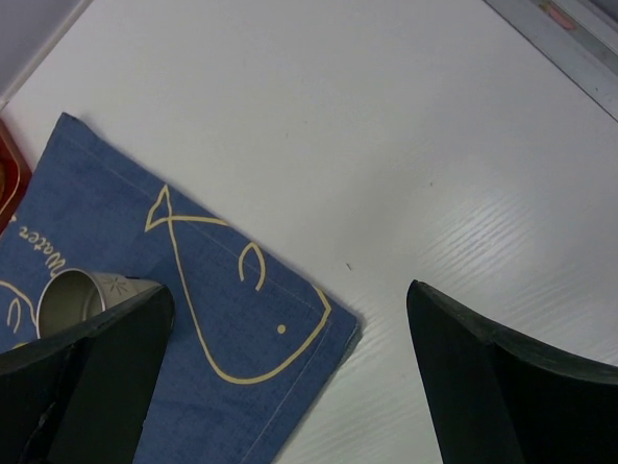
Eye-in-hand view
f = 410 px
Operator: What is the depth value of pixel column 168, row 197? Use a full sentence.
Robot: Looking through the camera, pixel column 168, row 197 is about 389 mm away.
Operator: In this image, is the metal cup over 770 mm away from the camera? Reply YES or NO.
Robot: NO
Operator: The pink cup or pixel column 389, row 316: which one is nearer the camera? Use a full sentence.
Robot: I'd need a view that shows the pink cup, and this one doesn't.
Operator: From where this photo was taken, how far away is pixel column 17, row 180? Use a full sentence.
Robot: Seen from the camera, pixel column 17, row 180 lies at a depth of 492 mm.
